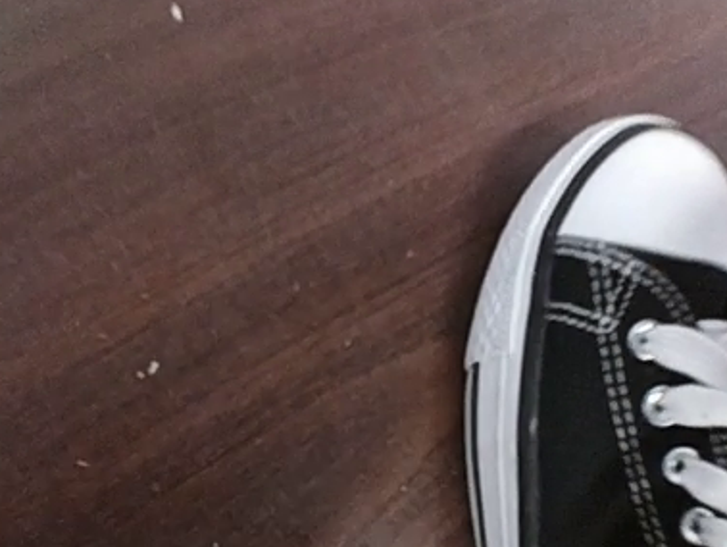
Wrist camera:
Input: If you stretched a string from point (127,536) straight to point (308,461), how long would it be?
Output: 4.8cm
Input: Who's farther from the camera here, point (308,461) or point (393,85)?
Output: point (393,85)
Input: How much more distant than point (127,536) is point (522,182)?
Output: 6.8cm
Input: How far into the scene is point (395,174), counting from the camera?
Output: 19.1cm
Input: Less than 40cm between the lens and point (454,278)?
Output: yes
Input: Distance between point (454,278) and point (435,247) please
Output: 1.0cm
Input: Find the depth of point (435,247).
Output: 18.6cm
